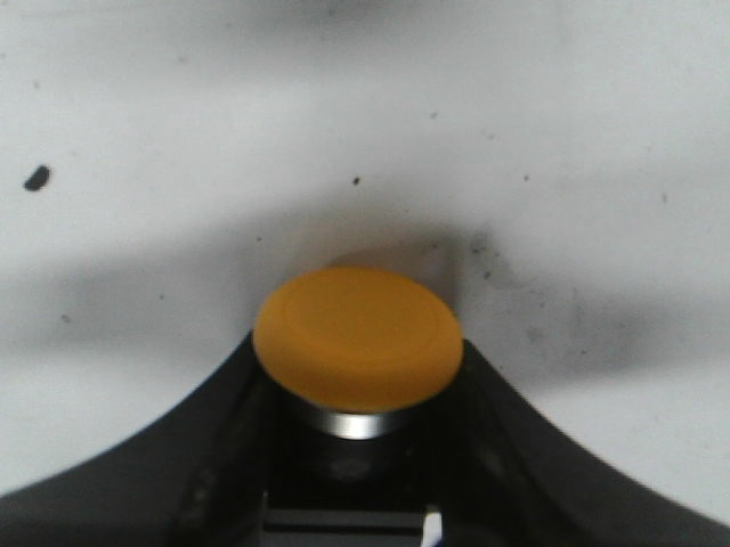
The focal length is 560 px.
The estimated depth of pixel <367, 170> from the camera is 109 mm.
The estimated depth of pixel <631, 288> from the camera is 122 mm.
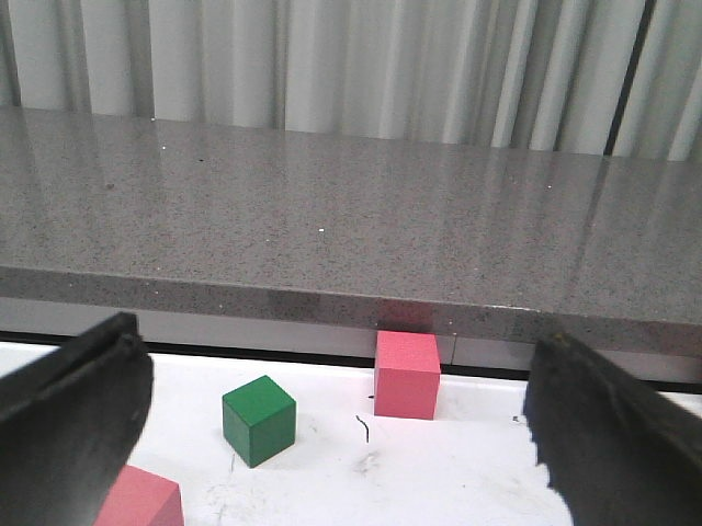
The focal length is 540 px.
The estimated depth of pixel <671, 503> from the camera is 68 mm.
The estimated depth of pixel <362, 414> from the camera is 534 mm.
